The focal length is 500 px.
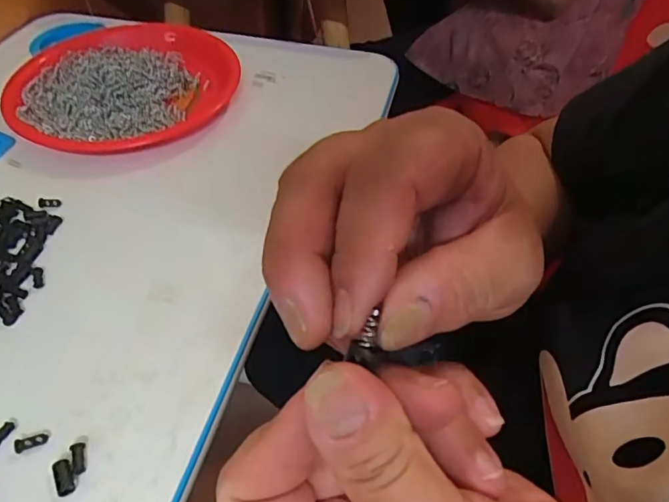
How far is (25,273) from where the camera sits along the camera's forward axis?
0.380 m

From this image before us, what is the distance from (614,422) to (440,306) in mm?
156

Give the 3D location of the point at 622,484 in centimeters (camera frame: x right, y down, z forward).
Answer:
(12.2, 9.9, 21.3)

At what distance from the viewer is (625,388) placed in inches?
9.43

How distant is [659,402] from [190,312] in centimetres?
28.1

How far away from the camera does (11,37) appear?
0.627 metres

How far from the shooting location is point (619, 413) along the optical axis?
9.18 inches

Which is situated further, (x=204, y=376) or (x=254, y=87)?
(x=254, y=87)

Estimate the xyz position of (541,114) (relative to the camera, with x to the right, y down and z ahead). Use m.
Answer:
(0.410, -0.270, 0.985)

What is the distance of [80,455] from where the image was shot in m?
0.293

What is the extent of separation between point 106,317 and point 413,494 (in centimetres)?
30.4

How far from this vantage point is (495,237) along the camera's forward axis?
0.486 feet

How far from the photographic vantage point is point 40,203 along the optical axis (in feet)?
1.416

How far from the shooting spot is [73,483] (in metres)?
0.285

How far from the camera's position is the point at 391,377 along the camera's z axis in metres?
0.129

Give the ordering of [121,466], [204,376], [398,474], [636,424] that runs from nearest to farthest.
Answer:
[398,474]
[636,424]
[121,466]
[204,376]

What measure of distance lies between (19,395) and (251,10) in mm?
549

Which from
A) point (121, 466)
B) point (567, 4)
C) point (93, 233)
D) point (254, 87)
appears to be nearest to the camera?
point (121, 466)

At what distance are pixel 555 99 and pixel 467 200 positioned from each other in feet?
3.107

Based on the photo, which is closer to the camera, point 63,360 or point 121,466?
point 121,466

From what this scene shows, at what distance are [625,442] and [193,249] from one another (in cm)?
30.5

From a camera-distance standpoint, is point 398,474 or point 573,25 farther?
point 573,25

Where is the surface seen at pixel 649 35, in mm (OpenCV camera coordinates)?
(1148, -787, 1804)
